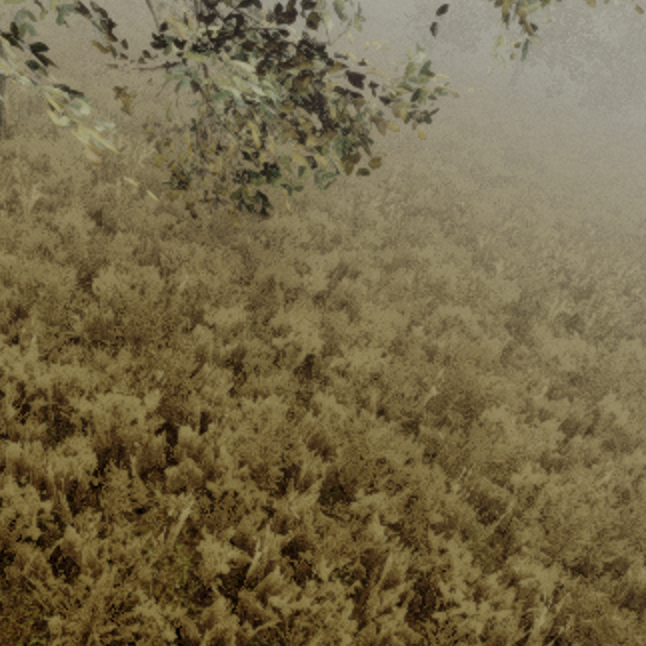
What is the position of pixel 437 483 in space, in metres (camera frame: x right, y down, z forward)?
(0.84, 1.23, 4.99)

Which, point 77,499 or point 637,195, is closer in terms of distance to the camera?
point 77,499

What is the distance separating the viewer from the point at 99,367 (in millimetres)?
5526

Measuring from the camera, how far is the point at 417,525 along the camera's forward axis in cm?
516

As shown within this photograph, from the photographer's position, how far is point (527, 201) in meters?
15.3

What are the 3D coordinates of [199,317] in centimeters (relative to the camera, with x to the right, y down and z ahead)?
(-137, -6, 686)

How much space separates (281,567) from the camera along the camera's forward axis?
14.5 feet

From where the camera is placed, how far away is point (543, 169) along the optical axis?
21237 mm

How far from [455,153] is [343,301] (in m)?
10.1

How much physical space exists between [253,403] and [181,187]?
9.58 feet

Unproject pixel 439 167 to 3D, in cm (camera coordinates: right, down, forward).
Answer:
(267, -370, 1597)

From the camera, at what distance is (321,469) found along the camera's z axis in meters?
5.25

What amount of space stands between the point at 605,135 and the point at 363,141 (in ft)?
97.3

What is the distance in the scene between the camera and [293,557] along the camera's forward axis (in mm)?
4736

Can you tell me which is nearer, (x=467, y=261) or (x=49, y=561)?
(x=49, y=561)

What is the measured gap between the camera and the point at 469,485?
19.5 feet

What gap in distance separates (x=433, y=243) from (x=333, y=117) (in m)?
4.32

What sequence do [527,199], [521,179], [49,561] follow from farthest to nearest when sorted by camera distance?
[521,179]
[527,199]
[49,561]

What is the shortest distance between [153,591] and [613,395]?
226 inches

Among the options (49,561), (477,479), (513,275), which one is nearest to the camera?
(49,561)

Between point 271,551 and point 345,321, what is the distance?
120 inches

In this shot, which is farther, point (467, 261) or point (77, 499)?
point (467, 261)

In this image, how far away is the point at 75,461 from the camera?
4.23 meters
